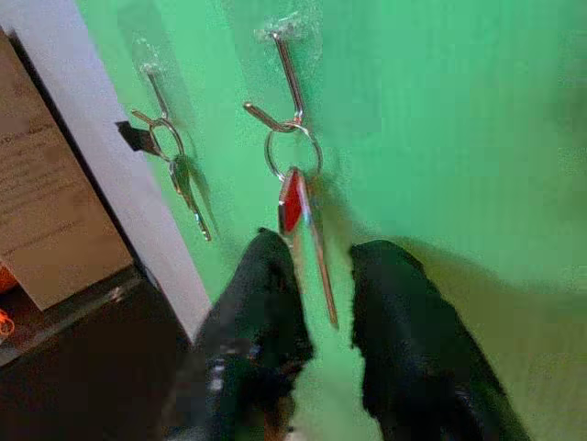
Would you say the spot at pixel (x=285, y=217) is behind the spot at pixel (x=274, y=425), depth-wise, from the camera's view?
yep
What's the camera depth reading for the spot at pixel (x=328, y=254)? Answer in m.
0.128
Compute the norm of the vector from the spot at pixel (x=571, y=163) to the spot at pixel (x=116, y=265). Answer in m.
0.695
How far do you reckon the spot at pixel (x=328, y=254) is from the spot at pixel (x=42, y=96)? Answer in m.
0.592
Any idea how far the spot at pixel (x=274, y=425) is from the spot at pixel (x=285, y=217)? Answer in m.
0.060
